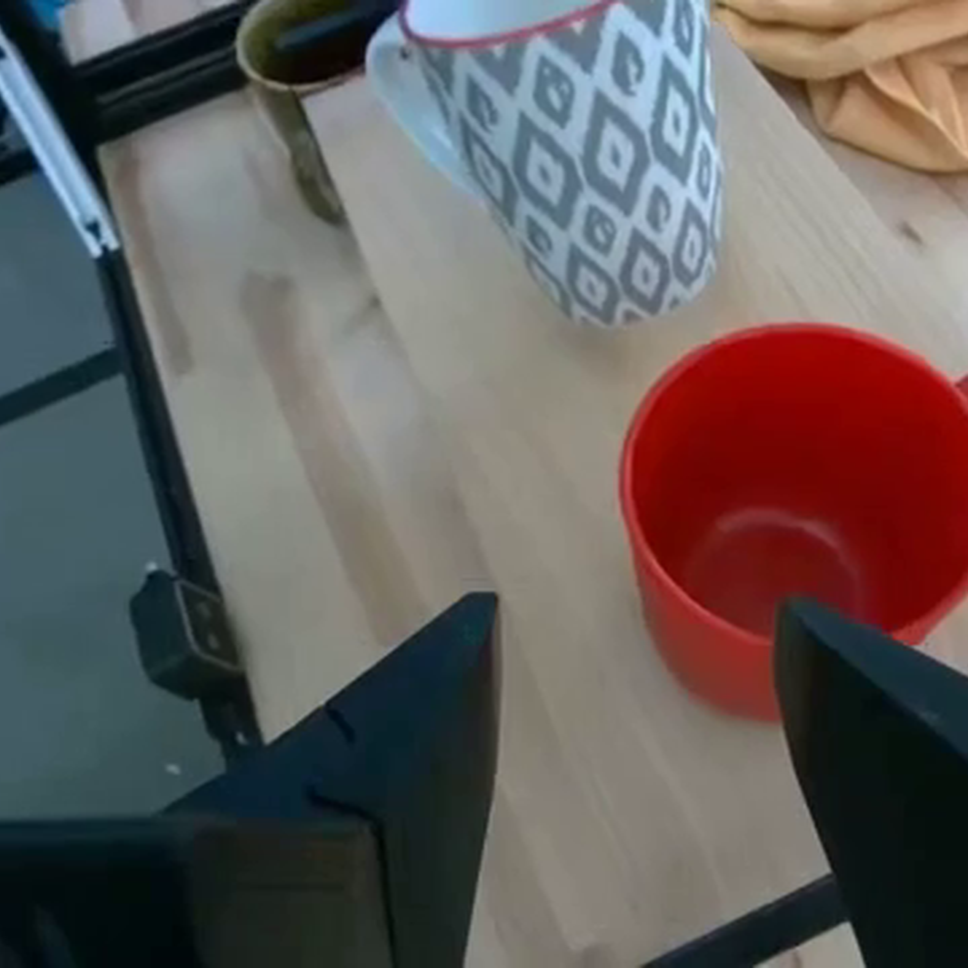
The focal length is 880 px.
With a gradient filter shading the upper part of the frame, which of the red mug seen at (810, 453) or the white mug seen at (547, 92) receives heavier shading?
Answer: the white mug
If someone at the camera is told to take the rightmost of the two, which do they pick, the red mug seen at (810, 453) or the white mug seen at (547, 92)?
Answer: the red mug
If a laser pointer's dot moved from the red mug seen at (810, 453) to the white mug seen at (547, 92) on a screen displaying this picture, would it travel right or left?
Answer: left
